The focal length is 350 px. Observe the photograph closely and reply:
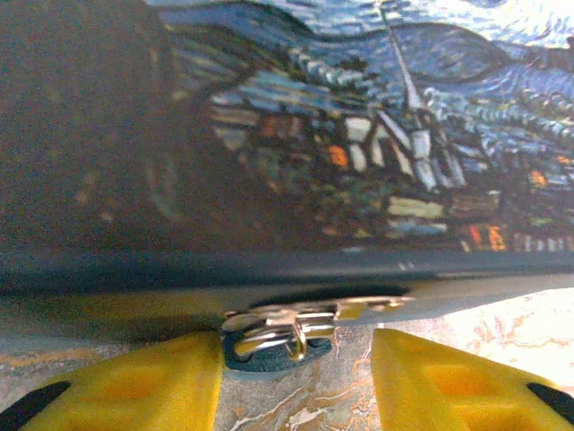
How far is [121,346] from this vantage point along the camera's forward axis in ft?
0.297

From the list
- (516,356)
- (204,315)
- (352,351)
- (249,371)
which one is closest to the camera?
(204,315)

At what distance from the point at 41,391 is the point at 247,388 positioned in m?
0.051

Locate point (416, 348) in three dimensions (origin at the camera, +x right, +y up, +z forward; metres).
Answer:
(0.028, -0.029, 0.078)

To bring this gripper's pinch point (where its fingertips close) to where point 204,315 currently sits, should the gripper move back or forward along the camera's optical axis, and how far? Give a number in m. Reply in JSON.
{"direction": "back", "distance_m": 0.026}

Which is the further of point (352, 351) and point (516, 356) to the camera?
point (516, 356)

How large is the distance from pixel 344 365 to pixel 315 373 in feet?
0.034

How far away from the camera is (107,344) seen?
3.49 inches

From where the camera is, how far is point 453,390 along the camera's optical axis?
0.235 feet

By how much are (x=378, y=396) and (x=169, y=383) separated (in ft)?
0.172

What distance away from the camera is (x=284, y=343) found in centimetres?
8.5

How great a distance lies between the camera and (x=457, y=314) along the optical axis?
0.131m

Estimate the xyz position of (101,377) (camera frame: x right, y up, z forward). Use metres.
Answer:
(-0.036, -0.030, 0.065)

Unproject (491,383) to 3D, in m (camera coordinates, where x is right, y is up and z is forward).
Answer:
(0.037, -0.031, 0.064)

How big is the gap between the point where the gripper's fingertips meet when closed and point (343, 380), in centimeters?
2.5

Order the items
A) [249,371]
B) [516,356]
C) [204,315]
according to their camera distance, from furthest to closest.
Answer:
[516,356] → [249,371] → [204,315]

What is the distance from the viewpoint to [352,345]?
0.112 meters

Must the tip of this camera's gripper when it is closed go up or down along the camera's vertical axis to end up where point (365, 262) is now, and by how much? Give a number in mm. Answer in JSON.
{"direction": "up", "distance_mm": 28}

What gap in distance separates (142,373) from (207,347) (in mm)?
15

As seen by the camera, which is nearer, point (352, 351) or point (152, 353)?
point (152, 353)

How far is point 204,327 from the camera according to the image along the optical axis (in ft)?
0.267

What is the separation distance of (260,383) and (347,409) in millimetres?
28

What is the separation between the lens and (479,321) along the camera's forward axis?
134 mm

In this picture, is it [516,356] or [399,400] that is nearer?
[399,400]

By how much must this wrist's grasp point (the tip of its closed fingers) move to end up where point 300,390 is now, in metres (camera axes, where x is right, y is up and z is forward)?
(0.001, -0.015, 0.008)

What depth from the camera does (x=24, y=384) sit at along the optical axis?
0.264ft

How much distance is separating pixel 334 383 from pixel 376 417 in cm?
1.6
